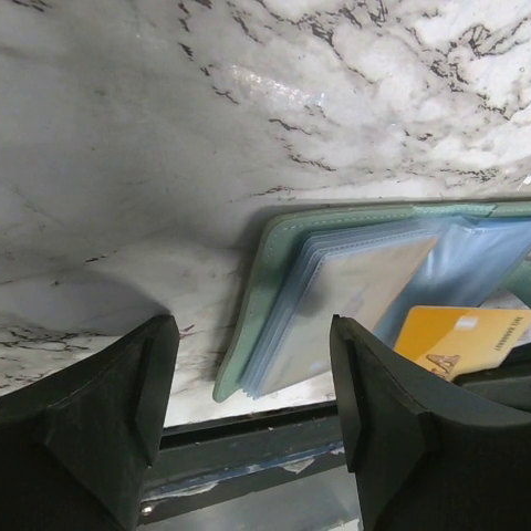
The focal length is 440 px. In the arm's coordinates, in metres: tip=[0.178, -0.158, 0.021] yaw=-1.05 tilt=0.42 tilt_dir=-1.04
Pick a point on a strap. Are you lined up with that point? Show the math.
Strap: pixel (529, 282)
Where the gripper would land: (246, 314)
Gap right in the image ~ 0.159 m
Gap up in the image ~ -0.056 m (measured parallel to the ground, though from here the point appears above the landing spot)
Image right, in the arm's axes = (cos(yaw), sin(yaw)) = (cos(-1.05), sin(-1.05)) = (0.498, -0.867)
Image up, in the arm's axes = (-sin(yaw), cos(yaw)) = (0.867, 0.498)
Move = gap right * image right + gap up * image up = 0.159 * (0.498, -0.867) + (-0.056) * (0.867, 0.498) = (0.031, -0.166) m
Goal = tip + move = (0.178, -0.158) + (0.031, -0.166) = (0.209, -0.324) m
Length of the move = sqrt(0.031**2 + (-0.166)**2) = 0.169 m
Lined up (within 0.02 m)? 0.169 >= 0.02, so no
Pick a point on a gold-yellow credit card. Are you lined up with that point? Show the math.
Gold-yellow credit card: pixel (453, 342)
Where the gripper would land: (246, 314)
Gap right in the image ~ 0.091 m
Gap up in the image ~ -0.046 m
Image right, in the arm's axes = (cos(yaw), sin(yaw)) = (cos(-1.05), sin(-1.05)) = (0.498, -0.867)
Image up, in the arm's axes = (-sin(yaw), cos(yaw)) = (0.867, 0.498)
Move = gap right * image right + gap up * image up = 0.091 * (0.498, -0.867) + (-0.046) * (0.867, 0.498) = (0.005, -0.102) m
Goal = tip + move = (0.178, -0.158) + (0.005, -0.102) = (0.183, -0.260) m
Length of the move = sqrt(0.005**2 + (-0.102)**2) = 0.102 m
Lined up (within 0.02 m)? 0.102 >= 0.02, so no
